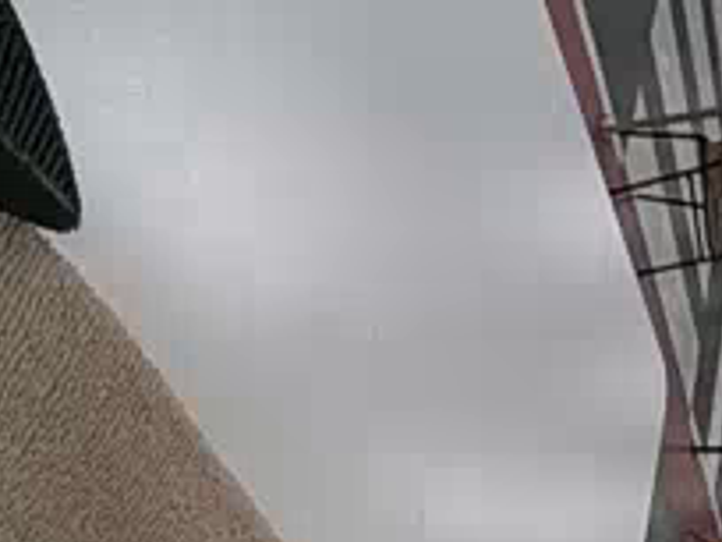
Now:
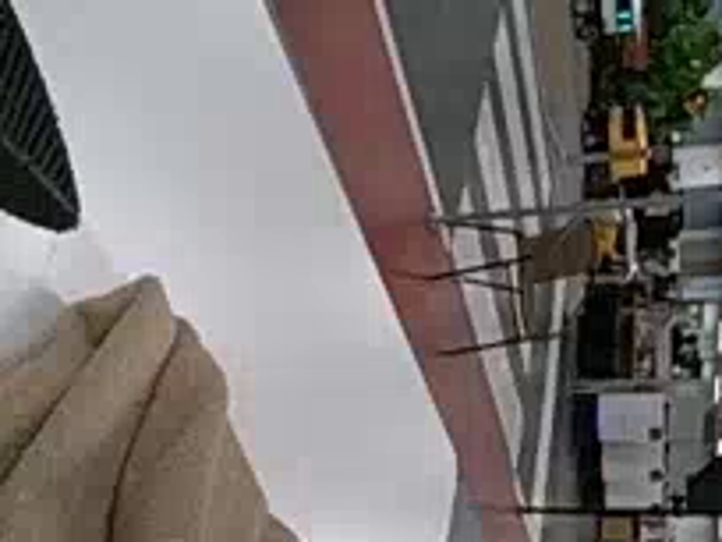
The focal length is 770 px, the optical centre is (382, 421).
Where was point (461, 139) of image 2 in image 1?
[636, 41]
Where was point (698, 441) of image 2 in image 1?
out of view
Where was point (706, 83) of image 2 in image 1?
out of view
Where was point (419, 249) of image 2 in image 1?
hidden
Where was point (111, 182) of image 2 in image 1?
out of view
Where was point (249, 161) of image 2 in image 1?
out of view
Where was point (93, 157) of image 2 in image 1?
out of view
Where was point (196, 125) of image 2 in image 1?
out of view
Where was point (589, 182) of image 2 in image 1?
out of view
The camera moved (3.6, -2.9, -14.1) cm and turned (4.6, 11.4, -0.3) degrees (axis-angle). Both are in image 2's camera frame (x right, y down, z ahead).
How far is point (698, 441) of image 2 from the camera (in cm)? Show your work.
Same point in image 1: out of view, so can't triangulate
Estimated depth ≈ 877.3 cm
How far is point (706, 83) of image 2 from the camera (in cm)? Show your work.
Same point in image 1: out of view, so can't triangulate
Estimated depth ≈ 871.0 cm
